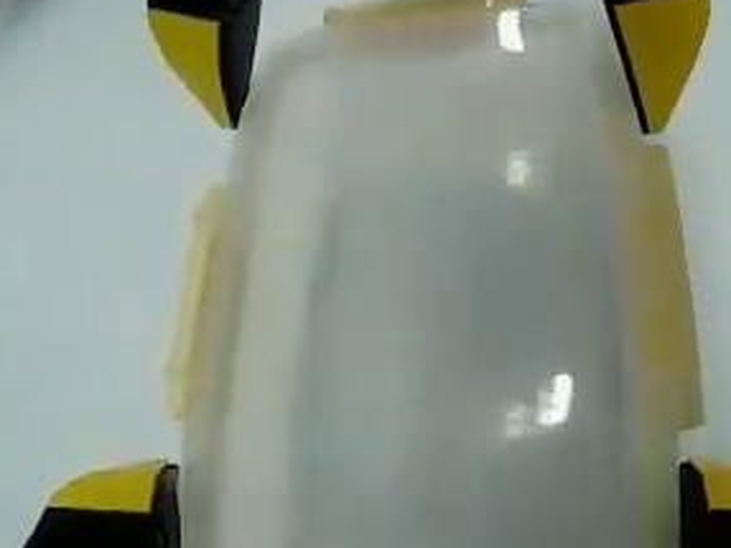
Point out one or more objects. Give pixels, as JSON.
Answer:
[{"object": "clear plastic container", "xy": [416, 365]}]

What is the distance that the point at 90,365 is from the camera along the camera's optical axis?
236 millimetres

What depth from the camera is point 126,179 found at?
0.271 meters

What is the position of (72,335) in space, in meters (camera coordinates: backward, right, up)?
(-0.247, -0.151, -0.034)

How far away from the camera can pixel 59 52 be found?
36.7 cm

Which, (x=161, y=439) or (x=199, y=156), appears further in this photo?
(x=199, y=156)

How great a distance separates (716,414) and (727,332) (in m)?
0.028

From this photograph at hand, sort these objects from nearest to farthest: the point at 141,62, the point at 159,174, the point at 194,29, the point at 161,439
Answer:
the point at 194,29 → the point at 161,439 → the point at 159,174 → the point at 141,62

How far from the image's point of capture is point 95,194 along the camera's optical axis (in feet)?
0.907

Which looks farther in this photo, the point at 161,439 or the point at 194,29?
the point at 161,439

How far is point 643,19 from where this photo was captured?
94 mm

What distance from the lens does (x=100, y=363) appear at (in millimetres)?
234

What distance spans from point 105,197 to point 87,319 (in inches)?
2.72

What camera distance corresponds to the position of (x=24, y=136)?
1.108 feet

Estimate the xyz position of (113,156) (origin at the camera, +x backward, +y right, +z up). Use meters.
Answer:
(-0.283, -0.147, 0.062)

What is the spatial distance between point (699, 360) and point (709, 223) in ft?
0.170

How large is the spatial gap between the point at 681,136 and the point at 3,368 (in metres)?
0.364

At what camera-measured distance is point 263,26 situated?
28.3cm
